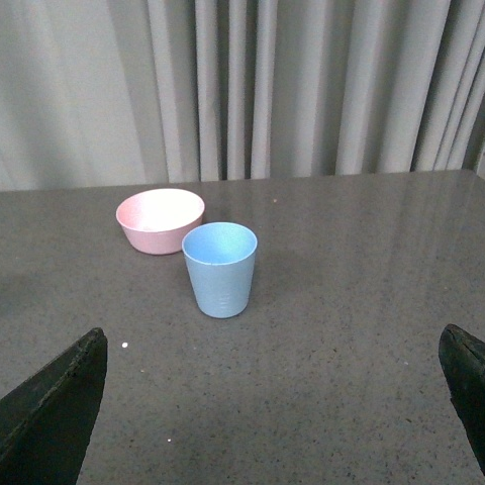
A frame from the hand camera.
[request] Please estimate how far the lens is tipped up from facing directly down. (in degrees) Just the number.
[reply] 57
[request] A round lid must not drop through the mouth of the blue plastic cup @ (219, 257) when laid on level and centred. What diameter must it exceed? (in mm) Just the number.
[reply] 72
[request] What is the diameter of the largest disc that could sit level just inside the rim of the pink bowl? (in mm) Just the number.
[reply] 108
